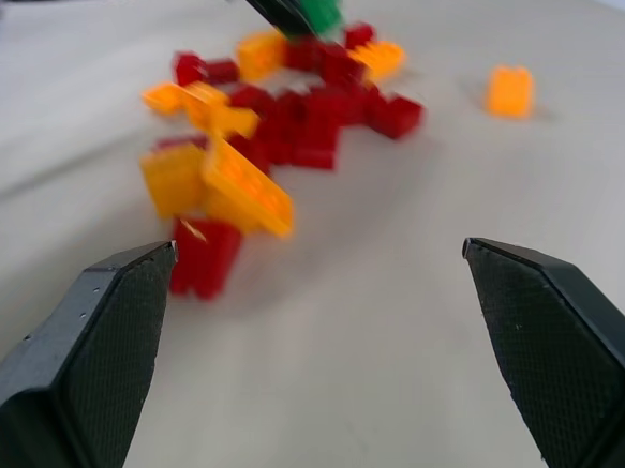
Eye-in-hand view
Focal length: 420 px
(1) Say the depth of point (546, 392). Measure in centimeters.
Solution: approx. 7.3 centimeters
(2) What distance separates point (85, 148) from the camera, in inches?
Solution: approx. 12.7 inches
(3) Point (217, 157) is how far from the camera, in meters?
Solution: approx. 0.224 meters
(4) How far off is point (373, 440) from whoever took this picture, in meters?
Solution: approx. 0.162 meters
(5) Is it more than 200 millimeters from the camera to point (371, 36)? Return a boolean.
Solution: true
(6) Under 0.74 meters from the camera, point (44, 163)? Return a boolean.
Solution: true
